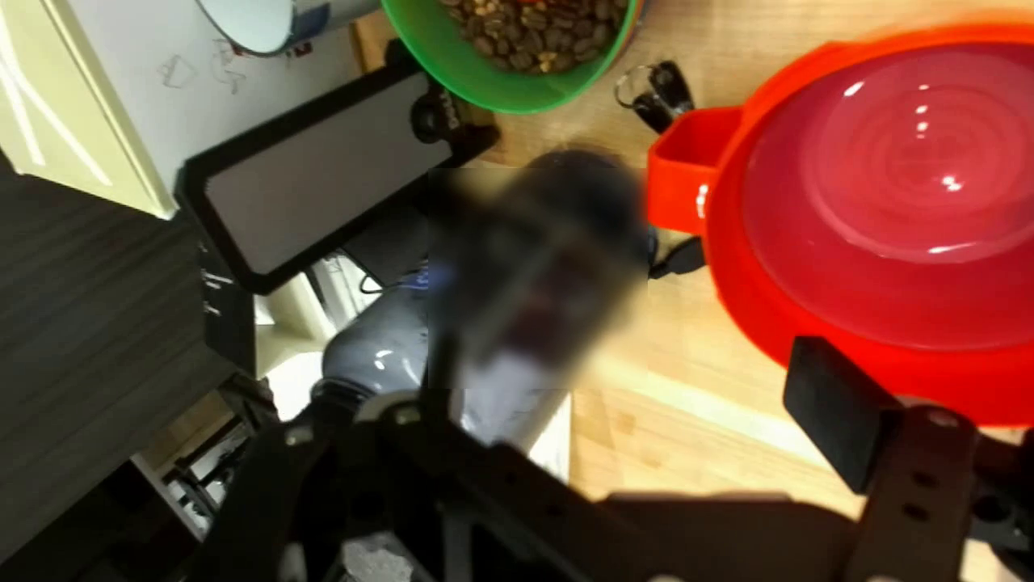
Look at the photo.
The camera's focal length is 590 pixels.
The green bowl appears at a camera distance of 26.3 cm.
The camera sees the handle located at <687, 150> at a depth of 23.7 cm.
The true width of the handle located at <687, 150> is 2.6 cm.
The estimated distance from the green bowl located at <504, 91> to the handle located at <687, 150> is 8.5 cm.
